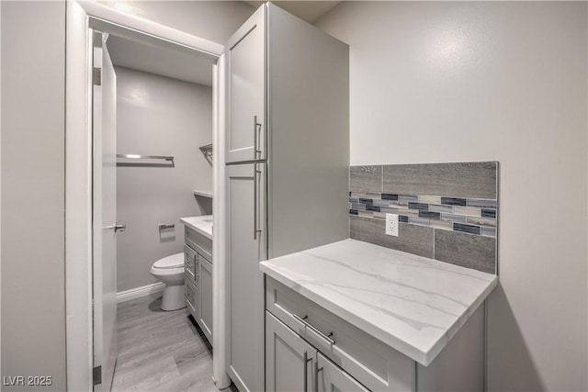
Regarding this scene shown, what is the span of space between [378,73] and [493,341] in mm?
1457

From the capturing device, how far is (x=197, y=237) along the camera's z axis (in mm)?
2066

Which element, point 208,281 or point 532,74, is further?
point 208,281

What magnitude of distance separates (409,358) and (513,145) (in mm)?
937

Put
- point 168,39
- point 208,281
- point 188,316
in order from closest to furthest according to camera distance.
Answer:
point 168,39 → point 208,281 → point 188,316

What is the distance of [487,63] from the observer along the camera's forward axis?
1072 millimetres

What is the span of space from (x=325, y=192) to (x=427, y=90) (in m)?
0.75

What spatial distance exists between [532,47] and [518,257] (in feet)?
2.72

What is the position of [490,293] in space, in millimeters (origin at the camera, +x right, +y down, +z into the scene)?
(826, 410, 1048)

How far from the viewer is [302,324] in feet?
3.28

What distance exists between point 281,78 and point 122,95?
7.44 feet

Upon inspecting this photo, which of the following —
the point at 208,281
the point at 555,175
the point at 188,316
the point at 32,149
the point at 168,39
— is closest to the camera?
the point at 555,175

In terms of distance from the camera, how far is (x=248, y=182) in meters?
1.36

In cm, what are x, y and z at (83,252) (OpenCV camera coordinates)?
(-102, 27, 120)

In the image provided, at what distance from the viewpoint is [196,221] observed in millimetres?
2412

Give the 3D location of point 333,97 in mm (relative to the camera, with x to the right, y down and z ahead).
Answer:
(242, -608, 1540)

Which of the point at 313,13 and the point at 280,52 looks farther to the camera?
the point at 313,13

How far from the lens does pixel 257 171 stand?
1.28 metres

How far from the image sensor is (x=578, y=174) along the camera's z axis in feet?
2.89

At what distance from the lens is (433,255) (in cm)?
125

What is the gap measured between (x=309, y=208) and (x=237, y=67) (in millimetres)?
933

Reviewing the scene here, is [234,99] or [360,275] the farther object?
[234,99]

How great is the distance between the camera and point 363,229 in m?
1.57
